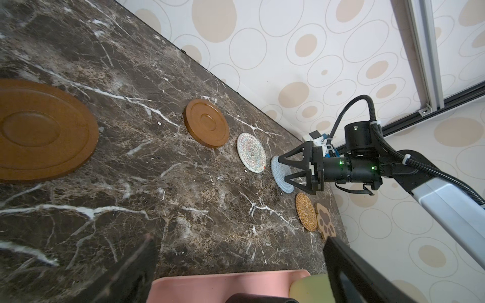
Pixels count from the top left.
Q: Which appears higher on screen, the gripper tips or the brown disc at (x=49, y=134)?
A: The brown disc at (x=49, y=134) is higher in the image.
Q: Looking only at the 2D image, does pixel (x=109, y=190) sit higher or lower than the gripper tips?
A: In the 2D image, pixel (x=109, y=190) appears higher than the gripper tips.
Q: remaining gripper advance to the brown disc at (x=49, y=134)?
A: It's 11.9 cm.
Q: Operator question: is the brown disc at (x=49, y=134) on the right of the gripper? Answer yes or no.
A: no
